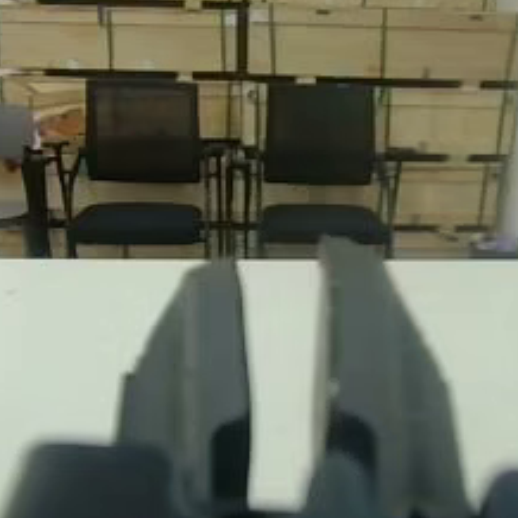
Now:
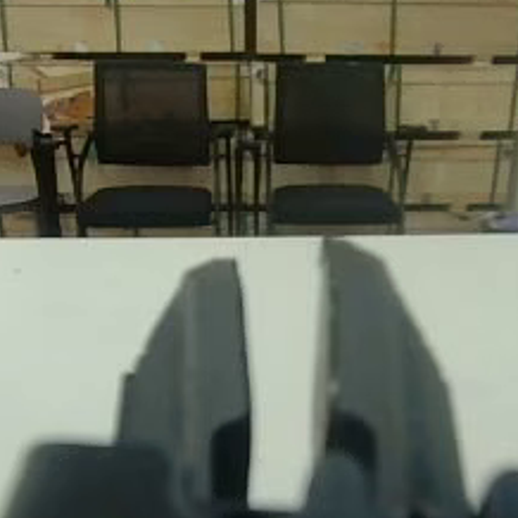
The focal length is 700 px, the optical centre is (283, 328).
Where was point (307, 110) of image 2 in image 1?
[298, 130]
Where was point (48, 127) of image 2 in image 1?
[39, 142]
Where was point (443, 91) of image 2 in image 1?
[431, 114]
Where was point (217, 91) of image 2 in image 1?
[208, 110]
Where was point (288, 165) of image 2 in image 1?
[278, 184]
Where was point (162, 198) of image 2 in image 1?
[152, 215]
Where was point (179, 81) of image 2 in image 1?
[171, 100]
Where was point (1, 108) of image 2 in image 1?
out of view
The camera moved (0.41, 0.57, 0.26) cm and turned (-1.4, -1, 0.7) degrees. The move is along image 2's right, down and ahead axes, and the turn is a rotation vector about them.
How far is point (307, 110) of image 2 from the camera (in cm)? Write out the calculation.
Same point in image 1: (298, 130)
Lens distortion: small
With the camera's turn undone = (298, 130) rotated by (1.4, 1, -0.7) degrees = (308, 111)
Disparity in x = 308 - 307 = 1 px, too small to triangulate
Estimated depth ≈ 273.8 cm
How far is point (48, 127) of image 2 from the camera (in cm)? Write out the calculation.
Same point in image 1: (39, 142)
Lens distortion: small
With the camera's turn undone = (39, 142) rotated by (1.4, 1, -0.7) degrees = (49, 128)
Disparity in x = 49 - 48 = 1 px, too small to triangulate
Estimated depth ≈ 253.3 cm
